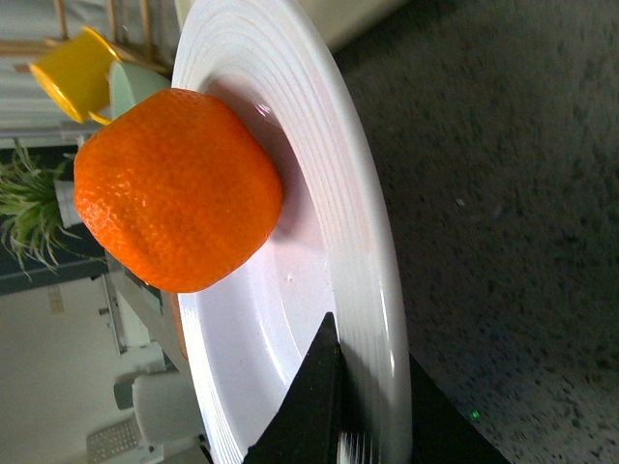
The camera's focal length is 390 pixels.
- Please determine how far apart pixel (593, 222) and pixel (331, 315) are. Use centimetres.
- I'd say 7.2 centimetres.
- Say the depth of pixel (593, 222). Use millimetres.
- Depth: 98 millimetres.
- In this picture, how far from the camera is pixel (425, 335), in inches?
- I'd estimate 6.2 inches.
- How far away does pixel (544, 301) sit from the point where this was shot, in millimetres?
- Maybe 113 millimetres.
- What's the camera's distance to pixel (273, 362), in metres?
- Maybe 0.196 metres.
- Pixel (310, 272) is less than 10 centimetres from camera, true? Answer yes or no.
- no
